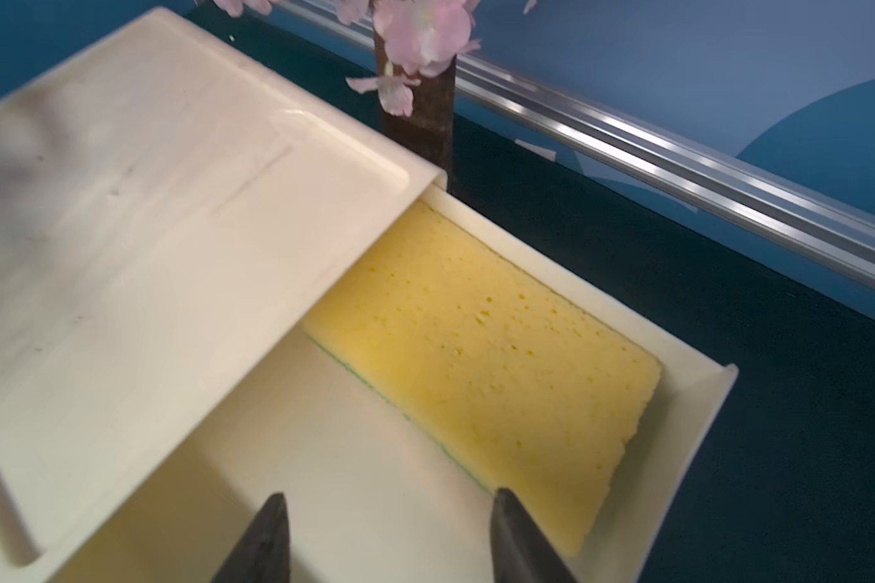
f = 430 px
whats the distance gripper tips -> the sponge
0.098 m

